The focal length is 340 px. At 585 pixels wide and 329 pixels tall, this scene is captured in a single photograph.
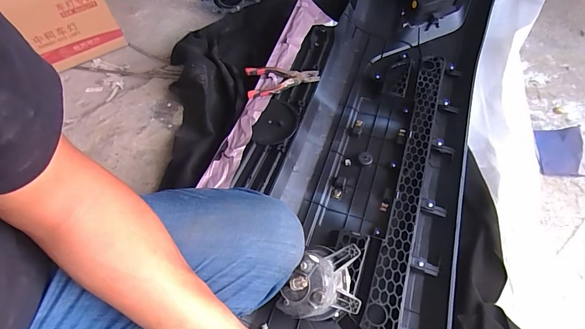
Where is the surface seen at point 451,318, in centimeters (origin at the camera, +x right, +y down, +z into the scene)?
(29.8, 29.1, 63.4)

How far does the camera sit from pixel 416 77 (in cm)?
94.2

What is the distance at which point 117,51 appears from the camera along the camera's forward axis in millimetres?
1129

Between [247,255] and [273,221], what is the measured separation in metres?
0.06

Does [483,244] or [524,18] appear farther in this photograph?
[524,18]

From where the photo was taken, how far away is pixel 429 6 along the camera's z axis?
1011 mm

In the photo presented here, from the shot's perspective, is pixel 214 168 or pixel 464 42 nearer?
pixel 214 168

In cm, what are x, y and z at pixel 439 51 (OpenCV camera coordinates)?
(43.8, -33.8, 100.4)

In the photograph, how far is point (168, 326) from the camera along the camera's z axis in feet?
1.18

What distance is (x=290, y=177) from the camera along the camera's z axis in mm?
789

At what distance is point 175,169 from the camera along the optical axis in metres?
0.80

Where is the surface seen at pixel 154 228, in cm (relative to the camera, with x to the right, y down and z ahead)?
(-15.2, 7.1, 37.3)

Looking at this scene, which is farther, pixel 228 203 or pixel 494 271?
pixel 494 271

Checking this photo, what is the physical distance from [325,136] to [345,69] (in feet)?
0.81

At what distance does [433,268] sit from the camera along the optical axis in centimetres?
68.7

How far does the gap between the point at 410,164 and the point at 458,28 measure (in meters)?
0.53

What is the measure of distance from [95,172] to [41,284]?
0.14 metres

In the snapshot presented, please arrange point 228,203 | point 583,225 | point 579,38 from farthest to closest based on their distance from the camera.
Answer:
point 579,38 → point 583,225 → point 228,203

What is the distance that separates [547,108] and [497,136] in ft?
0.69

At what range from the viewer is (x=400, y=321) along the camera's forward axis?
62.2cm

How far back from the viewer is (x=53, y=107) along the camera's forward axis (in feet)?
0.92

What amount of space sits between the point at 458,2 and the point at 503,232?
681 mm

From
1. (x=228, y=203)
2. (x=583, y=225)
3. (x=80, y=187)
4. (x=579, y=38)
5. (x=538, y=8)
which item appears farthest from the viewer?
(x=579, y=38)
